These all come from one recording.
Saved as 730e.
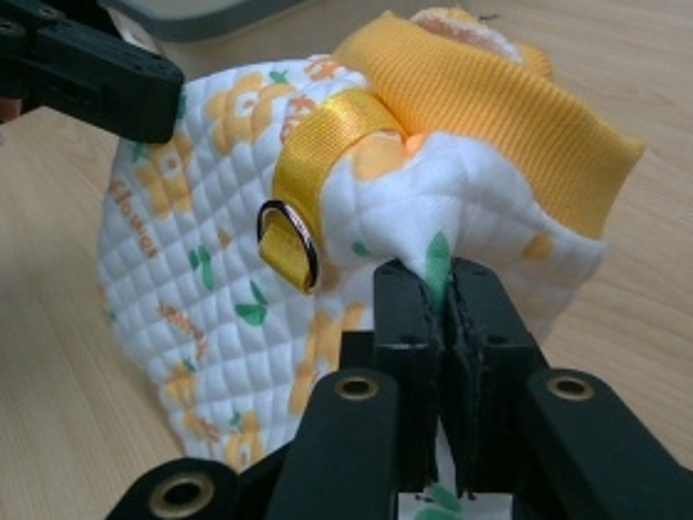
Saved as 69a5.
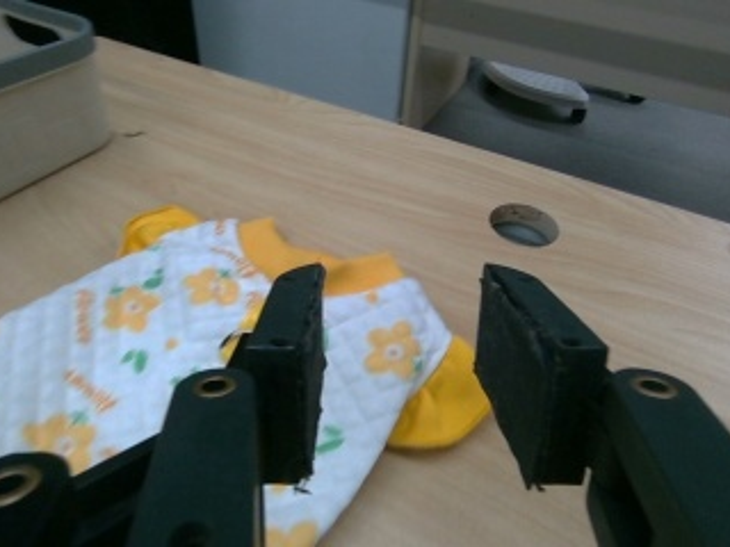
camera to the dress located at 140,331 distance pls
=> Close to 0.243 m.
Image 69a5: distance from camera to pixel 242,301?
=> Somewhere near 0.258 m.
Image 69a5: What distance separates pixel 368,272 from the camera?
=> Close to 0.263 m.
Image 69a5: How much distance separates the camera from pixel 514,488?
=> It's roughly 0.217 m from the lens.
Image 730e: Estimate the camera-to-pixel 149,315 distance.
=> The depth is 0.206 m.
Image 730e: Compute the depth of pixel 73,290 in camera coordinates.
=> It's about 0.305 m away.
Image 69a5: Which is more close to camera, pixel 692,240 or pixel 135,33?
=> Pixel 692,240 is closest.
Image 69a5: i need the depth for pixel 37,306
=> Roughly 0.243 m.
